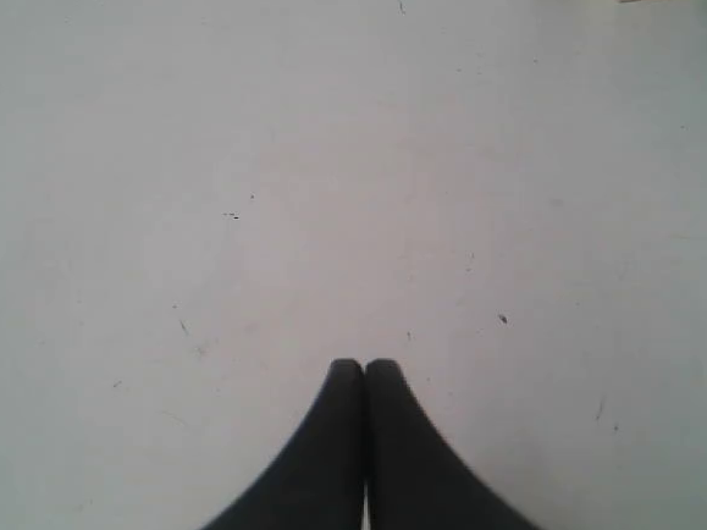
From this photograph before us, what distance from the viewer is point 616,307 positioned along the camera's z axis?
9.95 inches

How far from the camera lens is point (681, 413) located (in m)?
0.22

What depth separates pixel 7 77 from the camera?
431 mm

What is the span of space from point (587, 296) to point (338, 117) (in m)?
0.18

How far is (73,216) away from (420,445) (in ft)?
0.95

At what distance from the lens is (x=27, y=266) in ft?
0.99

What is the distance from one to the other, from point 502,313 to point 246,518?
20.2 cm

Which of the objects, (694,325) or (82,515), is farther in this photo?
(694,325)

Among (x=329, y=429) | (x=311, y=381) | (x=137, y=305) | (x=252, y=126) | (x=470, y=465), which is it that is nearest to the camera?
(x=329, y=429)

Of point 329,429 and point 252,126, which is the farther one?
point 252,126

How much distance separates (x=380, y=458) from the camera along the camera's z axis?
0.275 feet

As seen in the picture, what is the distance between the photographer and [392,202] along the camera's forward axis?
1.010 feet

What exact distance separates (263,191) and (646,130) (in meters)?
0.21

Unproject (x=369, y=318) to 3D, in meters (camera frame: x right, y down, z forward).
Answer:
(0.007, 0.023, 0.260)

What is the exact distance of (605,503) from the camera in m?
0.20

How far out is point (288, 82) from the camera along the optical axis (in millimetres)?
393

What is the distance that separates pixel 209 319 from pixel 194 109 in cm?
17.3

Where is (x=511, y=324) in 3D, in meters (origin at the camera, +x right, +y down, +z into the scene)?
(0.066, 0.025, 0.251)

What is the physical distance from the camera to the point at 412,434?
0.09m

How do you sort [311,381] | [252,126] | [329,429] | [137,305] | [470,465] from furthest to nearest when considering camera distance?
[252,126] → [137,305] → [311,381] → [470,465] → [329,429]

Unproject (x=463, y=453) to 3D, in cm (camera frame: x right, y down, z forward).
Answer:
(3.9, 6.7, 21.7)

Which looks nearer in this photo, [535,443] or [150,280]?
[535,443]

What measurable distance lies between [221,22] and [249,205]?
0.21 meters
